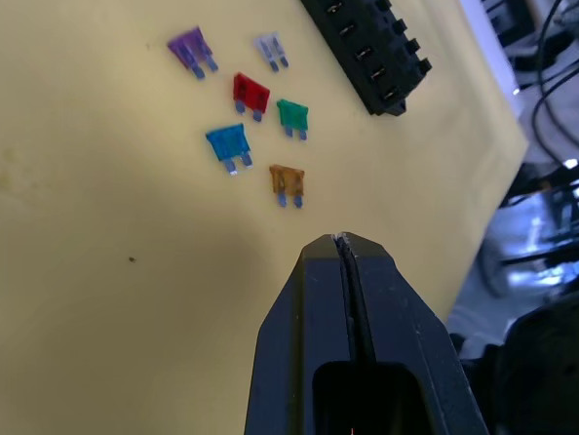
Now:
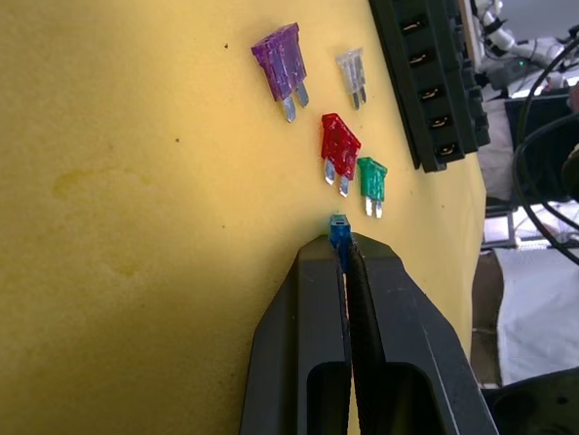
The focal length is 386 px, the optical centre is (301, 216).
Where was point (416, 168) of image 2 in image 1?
[371, 113]
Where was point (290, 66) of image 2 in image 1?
[197, 50]
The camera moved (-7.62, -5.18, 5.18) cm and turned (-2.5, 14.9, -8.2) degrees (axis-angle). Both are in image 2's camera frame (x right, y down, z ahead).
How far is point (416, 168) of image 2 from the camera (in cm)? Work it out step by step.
In image 1: (371, 113)
Lens distortion: small
With the camera's turn undone = (371, 113) rotated by (2.5, -14.9, 8.2) degrees = (285, 101)
Disparity in x = 285 - 416 = -131 px
Pixels from centre = 285 - 301 = -16 px
Depth = (focal length × move right - pixels from centre × move ahead) / disparity = (386 × (-7.62) - (-16) × 5.18) / (-131) = (-2941.32 - (-82.88)) / (-131) = -2858.44 / (-131) = 21.8 cm
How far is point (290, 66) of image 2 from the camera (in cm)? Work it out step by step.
In image 1: (197, 50)
Lens distortion: small
With the camera's turn undone = (197, 50) rotated by (2.5, -14.9, 8.2) degrees = (106, -12)
Disparity in x = 106 - 290 = -184 px
Pixels from centre = 106 - 301 = -195 px
Depth = (focal length × move right - pixels from centre × move ahead) / disparity = (386 × (-7.62) - (-195) × 5.18) / (-184) = (-2941.32 - (-1010.1)) / (-184) = -1931.22 / (-184) = 10.5 cm
